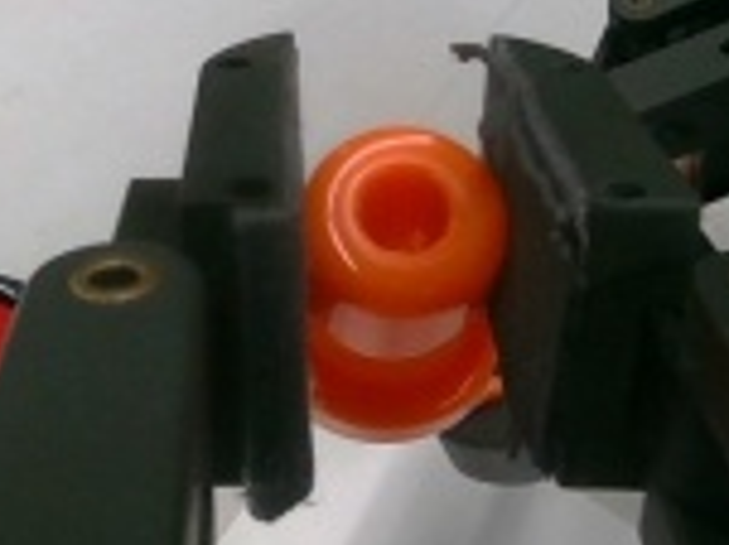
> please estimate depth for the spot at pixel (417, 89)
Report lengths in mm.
295
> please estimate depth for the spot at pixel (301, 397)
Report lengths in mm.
85
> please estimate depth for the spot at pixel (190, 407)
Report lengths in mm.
64
